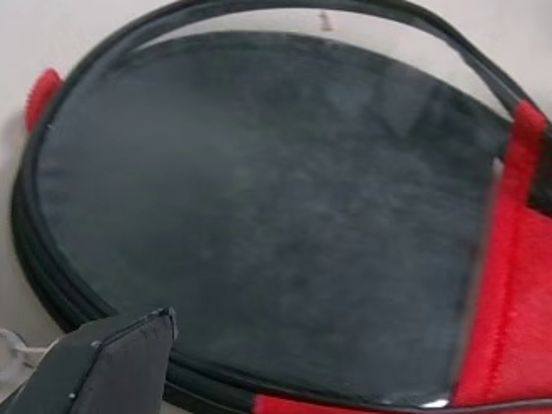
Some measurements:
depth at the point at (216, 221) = 19.0 cm
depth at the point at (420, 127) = 22.8 cm
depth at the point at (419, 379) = 16.6 cm
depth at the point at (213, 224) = 18.9 cm
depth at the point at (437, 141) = 22.5 cm
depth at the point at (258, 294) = 17.6 cm
